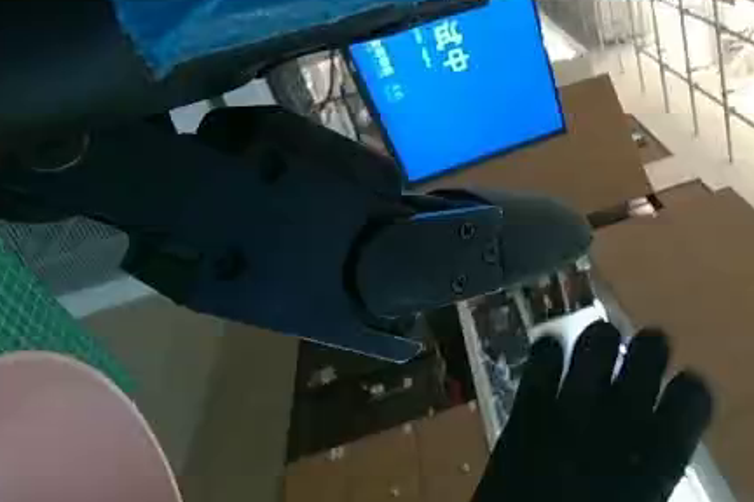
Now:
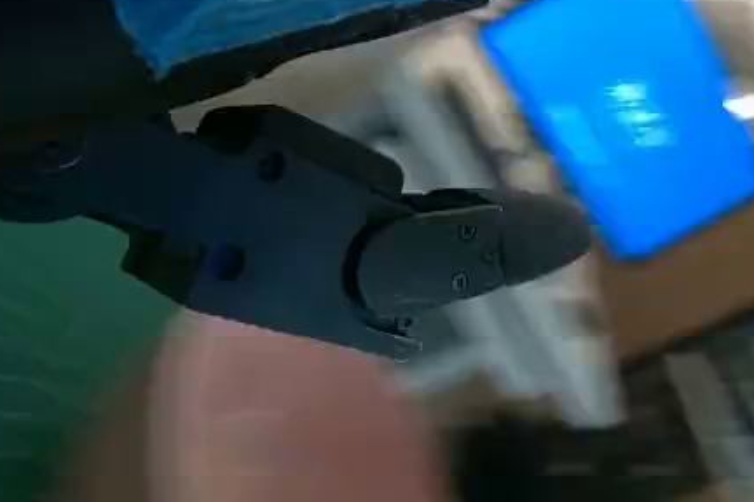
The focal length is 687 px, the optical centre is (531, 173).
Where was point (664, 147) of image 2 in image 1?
[469, 80]
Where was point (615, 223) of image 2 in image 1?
[410, 148]
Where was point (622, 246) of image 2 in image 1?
[414, 172]
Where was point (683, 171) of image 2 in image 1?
[487, 105]
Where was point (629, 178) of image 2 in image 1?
[431, 104]
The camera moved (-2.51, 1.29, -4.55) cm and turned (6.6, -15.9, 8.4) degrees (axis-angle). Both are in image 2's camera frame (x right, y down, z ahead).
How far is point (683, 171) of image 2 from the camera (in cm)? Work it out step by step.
Same point in image 1: (487, 105)
Lens distortion: small
Without the rotation = (487, 105) rotated by (-6.6, 15.9, -8.4) degrees = (675, 177)
Shift in x = 675 - 683 = -8 px, too small to triangulate
Depth ≈ 139.6 cm
